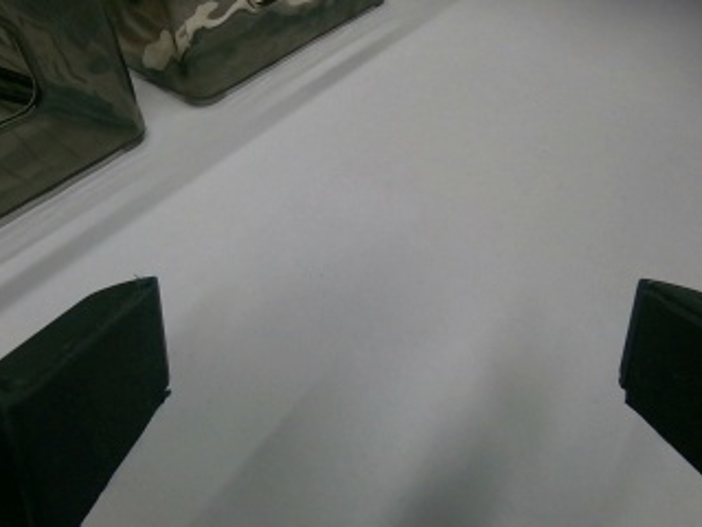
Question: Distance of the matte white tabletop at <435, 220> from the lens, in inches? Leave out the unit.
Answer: 7

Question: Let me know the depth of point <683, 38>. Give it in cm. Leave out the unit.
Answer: 27

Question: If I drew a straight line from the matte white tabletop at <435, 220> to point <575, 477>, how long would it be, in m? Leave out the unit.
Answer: 0.09

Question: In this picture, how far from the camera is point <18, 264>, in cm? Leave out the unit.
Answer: 15

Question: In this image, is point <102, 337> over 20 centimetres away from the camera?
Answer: no

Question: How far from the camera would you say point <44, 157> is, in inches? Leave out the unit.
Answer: 6

